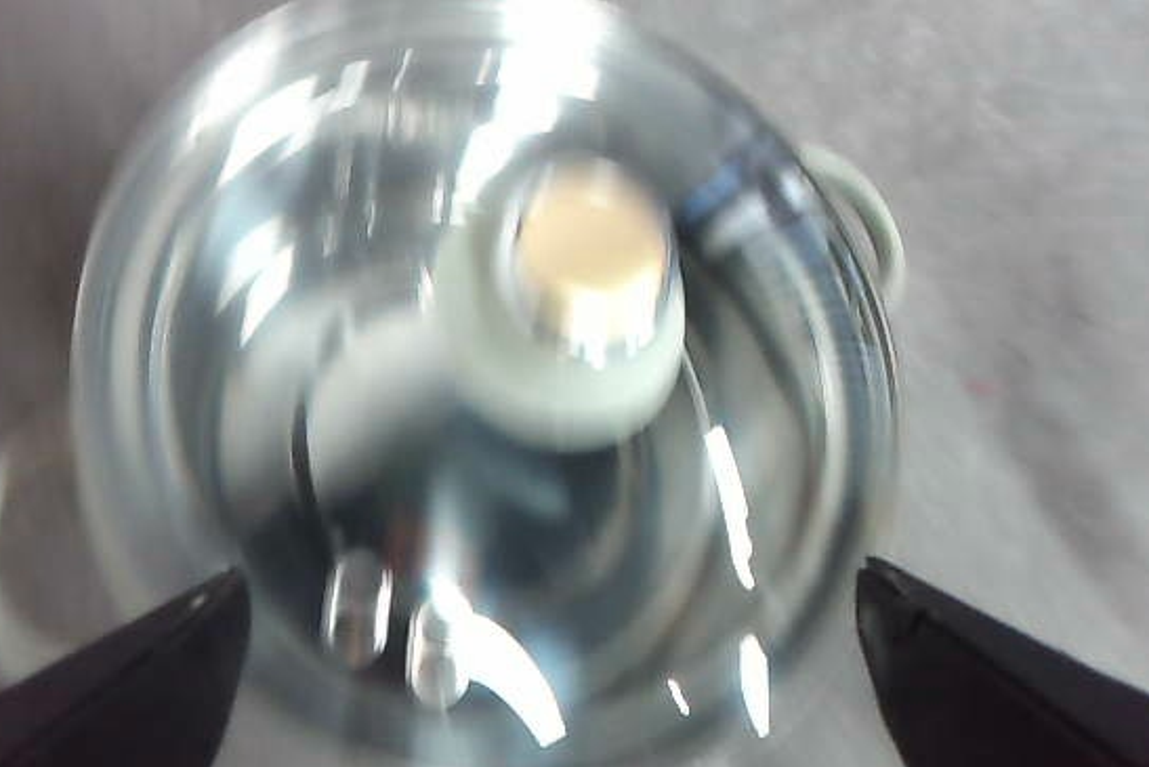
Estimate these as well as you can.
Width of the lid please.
About 24.4cm
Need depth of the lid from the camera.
About 25.8cm
